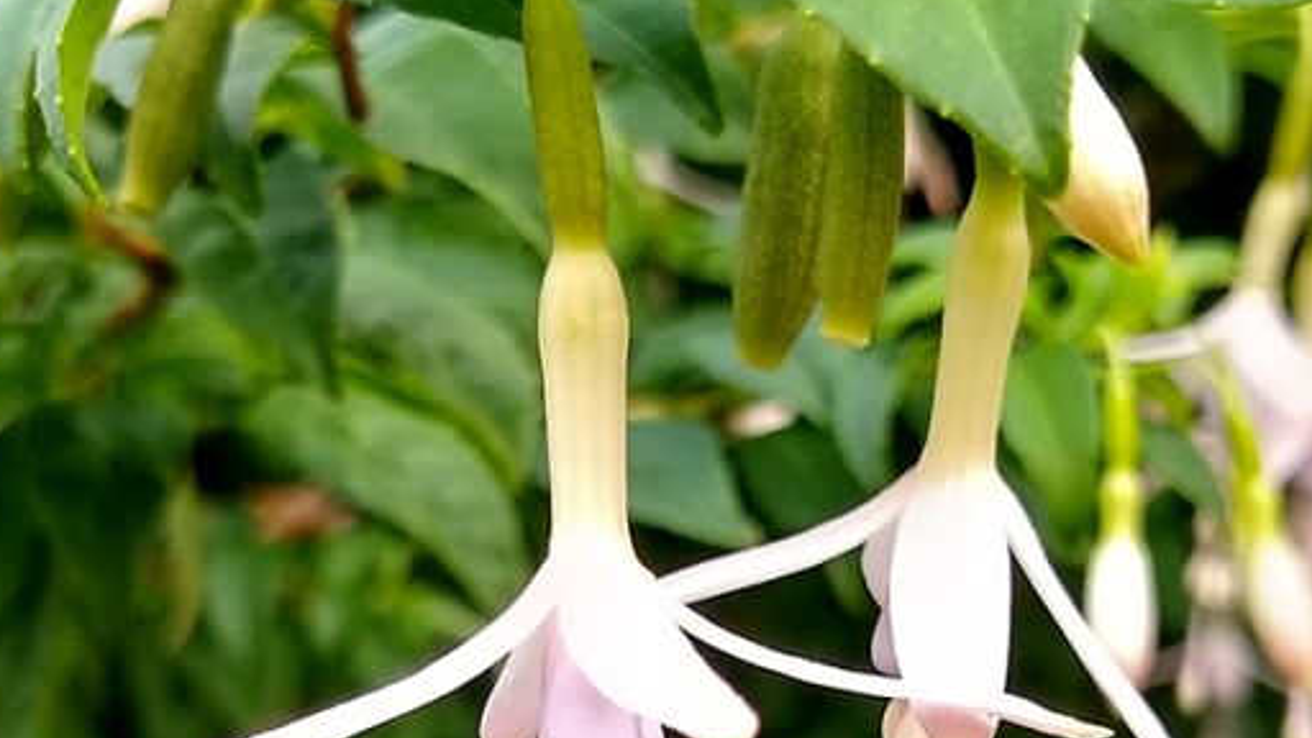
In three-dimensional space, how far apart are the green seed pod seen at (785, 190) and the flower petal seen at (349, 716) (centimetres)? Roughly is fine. 3 cm
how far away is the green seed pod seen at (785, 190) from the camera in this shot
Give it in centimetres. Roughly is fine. 15 cm
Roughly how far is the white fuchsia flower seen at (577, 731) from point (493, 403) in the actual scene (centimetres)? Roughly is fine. 7 cm
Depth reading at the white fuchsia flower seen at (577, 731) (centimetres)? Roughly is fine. 15 cm
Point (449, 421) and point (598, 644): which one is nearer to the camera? Point (598, 644)
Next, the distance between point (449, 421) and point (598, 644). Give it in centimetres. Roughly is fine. 8 cm
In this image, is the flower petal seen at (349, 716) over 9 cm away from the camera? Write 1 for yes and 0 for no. 1
